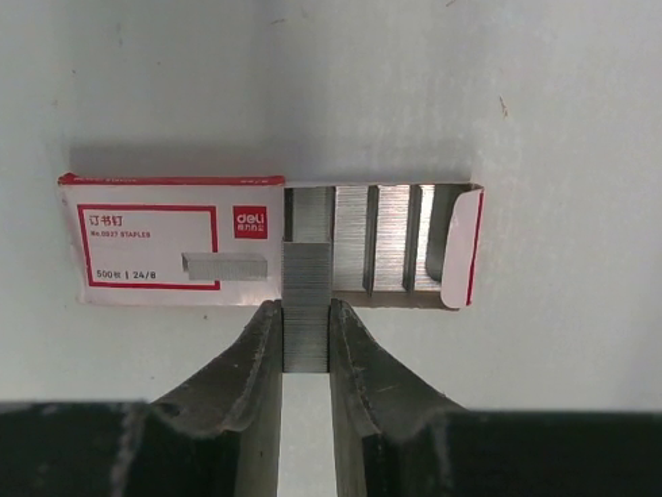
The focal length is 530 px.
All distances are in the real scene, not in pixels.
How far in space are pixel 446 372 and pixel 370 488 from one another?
0.14m

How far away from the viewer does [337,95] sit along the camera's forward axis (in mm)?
152

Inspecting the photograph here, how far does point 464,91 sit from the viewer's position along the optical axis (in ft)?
0.50

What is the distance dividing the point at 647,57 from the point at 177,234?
0.14 m

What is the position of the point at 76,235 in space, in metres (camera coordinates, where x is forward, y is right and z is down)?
(0.157, -0.078, -0.004)

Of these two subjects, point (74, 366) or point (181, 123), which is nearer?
point (181, 123)

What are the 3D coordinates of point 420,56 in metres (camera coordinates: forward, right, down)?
(0.149, 0.025, -0.054)

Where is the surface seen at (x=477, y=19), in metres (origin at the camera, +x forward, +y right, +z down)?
(0.146, 0.040, -0.063)

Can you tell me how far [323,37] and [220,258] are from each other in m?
0.07

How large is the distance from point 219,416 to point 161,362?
4.69 inches

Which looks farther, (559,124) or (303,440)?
(303,440)

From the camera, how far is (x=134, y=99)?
6.02 inches

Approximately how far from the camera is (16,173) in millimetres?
160

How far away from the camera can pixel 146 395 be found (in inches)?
7.29

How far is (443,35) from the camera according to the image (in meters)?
0.15

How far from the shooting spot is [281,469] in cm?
19.6

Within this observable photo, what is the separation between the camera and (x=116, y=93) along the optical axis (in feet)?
0.50

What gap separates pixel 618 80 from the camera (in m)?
0.15

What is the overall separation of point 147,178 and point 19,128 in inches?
1.66

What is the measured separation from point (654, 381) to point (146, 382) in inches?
6.92
